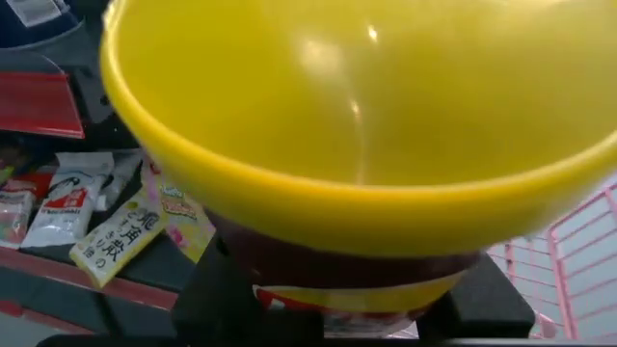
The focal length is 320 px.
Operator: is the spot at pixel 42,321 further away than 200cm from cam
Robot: nope
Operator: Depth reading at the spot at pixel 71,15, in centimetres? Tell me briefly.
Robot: 22.4cm, roughly.
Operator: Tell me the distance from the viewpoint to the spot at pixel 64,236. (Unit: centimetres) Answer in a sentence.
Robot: The depth is 62.3cm.
